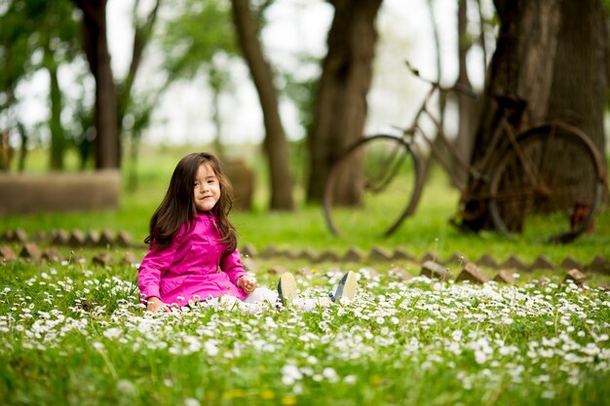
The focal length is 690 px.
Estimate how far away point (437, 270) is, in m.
5.262
